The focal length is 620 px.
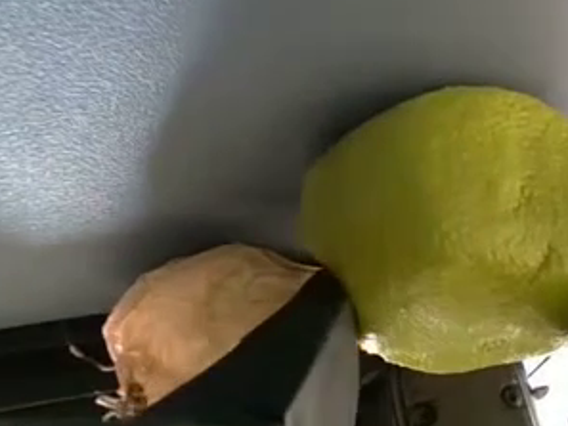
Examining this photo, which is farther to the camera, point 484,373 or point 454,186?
point 484,373

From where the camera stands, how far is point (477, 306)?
0.085 m

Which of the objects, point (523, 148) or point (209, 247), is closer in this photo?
point (523, 148)

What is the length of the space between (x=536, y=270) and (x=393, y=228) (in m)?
0.021

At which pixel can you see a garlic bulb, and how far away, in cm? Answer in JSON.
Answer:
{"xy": [192, 321], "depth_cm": 11.0}

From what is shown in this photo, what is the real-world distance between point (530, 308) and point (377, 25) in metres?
0.046

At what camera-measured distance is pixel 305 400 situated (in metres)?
0.068

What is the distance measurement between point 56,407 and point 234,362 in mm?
105

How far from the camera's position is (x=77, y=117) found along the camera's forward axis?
0.323 feet

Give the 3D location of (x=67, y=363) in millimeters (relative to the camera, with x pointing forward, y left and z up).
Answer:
(161, 50, -36)

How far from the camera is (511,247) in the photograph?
0.267 ft

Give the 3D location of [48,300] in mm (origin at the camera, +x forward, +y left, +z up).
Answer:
(145, 49, -19)

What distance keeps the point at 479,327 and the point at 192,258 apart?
58 mm

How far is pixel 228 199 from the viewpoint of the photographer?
0.121 m

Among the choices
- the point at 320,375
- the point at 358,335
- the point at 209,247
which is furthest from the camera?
the point at 209,247

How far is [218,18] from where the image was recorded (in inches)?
3.34

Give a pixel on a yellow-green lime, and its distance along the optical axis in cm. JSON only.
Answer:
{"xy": [459, 220], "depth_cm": 8.2}

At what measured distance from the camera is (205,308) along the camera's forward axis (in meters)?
0.110

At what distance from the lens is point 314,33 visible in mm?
88
